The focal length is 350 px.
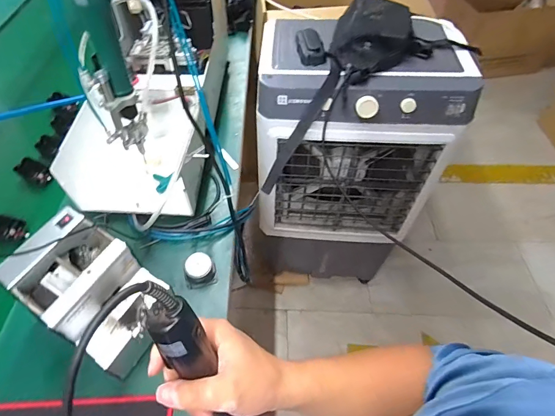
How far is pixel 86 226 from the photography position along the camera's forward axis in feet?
1.540

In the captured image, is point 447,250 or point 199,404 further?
point 447,250

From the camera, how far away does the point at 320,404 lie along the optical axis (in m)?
0.368

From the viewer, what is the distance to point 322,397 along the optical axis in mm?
369

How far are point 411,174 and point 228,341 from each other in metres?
0.687

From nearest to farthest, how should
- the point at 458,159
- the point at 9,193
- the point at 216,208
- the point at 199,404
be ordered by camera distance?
the point at 199,404 < the point at 216,208 < the point at 9,193 < the point at 458,159

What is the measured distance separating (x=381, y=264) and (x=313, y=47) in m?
0.834

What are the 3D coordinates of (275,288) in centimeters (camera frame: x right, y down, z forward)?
(-1.5, 28.1, 129.5)

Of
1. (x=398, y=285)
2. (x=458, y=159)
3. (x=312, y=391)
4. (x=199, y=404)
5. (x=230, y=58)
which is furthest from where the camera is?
(x=458, y=159)

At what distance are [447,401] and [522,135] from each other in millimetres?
1712

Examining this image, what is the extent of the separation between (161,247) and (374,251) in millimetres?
857

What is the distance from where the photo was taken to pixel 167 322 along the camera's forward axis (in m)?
0.286

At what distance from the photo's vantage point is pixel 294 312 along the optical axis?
1.249m

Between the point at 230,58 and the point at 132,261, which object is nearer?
the point at 132,261

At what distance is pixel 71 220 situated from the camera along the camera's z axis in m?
0.463

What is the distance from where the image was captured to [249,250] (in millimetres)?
1263

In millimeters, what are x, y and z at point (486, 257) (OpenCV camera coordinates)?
(756, 172, 1404)

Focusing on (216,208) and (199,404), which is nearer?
(199,404)

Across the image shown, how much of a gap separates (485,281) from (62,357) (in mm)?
1368

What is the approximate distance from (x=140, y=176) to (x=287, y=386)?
1.497ft

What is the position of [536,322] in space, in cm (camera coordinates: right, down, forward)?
(76.7, 33.4, 118.4)

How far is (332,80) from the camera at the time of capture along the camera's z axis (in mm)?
651

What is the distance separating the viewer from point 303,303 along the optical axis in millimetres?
1309
